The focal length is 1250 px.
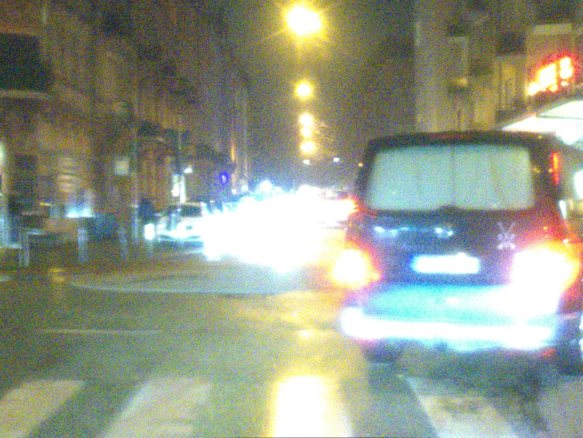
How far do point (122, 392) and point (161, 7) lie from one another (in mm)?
57490

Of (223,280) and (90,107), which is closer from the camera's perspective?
(223,280)

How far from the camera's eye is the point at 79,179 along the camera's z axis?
44703mm

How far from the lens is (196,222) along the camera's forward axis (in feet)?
124

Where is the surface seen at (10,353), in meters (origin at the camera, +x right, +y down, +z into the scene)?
(-2.65, 1.25, 11.80)

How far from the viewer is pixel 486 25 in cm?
5441

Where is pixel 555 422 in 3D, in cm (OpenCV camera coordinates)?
(176, 135, 831)

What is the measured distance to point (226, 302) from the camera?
16.2 meters

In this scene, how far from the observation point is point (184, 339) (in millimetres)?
12582

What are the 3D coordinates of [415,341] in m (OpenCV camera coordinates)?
(0.92, 0.90, 9.25)

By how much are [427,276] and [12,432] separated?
128 inches

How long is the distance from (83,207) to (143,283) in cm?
2583

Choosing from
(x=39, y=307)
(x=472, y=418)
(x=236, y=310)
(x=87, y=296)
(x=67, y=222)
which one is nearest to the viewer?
(x=472, y=418)

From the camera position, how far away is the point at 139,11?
57382mm

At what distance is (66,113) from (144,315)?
83.7ft

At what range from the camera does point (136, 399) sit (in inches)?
364

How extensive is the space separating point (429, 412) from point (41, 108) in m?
29.2

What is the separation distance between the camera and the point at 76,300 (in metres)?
17.4

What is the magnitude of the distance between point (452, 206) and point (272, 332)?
14.0 ft

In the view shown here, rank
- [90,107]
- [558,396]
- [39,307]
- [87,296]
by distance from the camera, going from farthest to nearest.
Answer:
[90,107]
[87,296]
[39,307]
[558,396]

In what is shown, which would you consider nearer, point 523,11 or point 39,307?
point 39,307

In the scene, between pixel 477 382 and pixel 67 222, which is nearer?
pixel 477 382

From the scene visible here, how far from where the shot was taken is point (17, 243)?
36.8m
